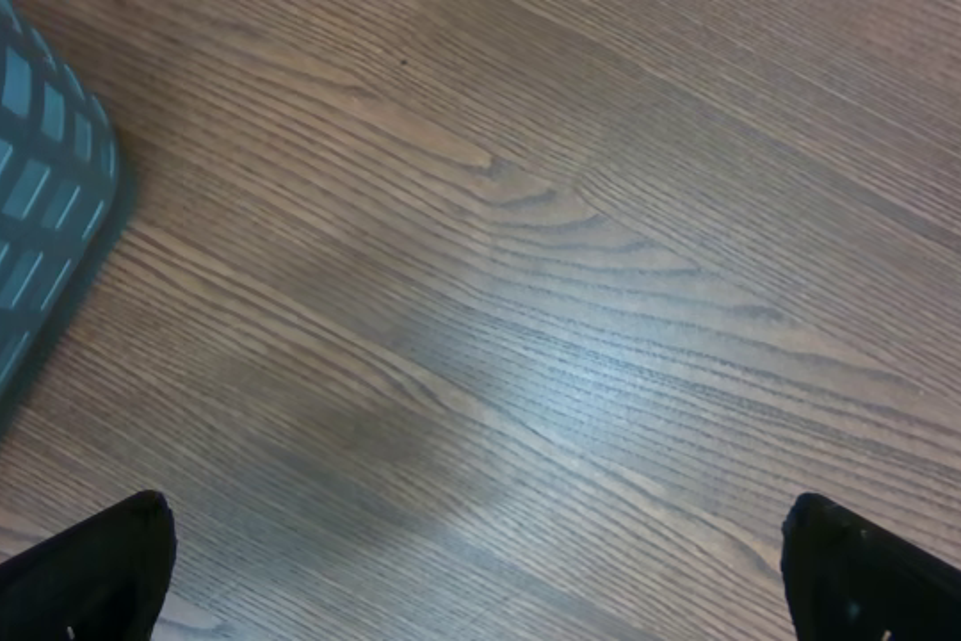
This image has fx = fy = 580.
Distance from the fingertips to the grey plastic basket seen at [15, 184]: 0.209 m.
